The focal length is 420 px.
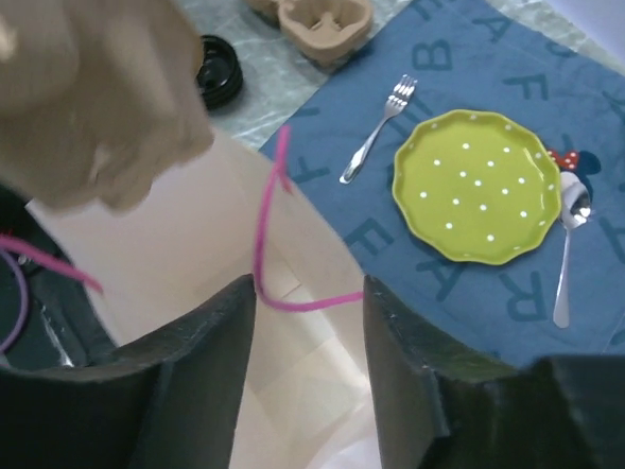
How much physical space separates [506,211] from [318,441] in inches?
13.11

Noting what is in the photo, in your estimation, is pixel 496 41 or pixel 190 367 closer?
pixel 190 367

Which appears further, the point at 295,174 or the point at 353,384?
the point at 295,174

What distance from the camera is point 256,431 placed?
1.444 feet

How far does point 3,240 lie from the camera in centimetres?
50.4

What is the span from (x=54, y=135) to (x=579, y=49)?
656 millimetres

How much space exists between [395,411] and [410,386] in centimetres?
1.8

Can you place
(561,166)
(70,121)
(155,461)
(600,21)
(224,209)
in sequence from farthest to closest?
(600,21), (561,166), (224,209), (70,121), (155,461)

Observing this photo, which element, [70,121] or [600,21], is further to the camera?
[600,21]

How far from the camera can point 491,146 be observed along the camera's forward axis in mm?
508

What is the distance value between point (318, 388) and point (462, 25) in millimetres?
513

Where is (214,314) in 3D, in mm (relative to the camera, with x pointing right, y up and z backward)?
(-24, -20, -105)

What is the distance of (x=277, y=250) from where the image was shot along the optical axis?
49.6cm

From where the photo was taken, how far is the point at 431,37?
0.565m

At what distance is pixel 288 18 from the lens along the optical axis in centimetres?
51.8

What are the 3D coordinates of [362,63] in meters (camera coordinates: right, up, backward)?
(0.067, 0.231, -0.559)

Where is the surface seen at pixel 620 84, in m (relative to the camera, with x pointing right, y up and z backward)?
(0.404, 0.197, -0.532)

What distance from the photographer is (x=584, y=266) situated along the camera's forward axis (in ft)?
1.523

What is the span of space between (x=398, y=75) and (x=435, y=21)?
10.3 centimetres

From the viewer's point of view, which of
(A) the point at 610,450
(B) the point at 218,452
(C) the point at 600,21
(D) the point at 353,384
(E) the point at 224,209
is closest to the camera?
(A) the point at 610,450

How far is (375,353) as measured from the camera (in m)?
0.114

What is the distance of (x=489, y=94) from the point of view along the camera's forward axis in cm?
53.6

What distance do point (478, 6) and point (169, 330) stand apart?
0.652 metres
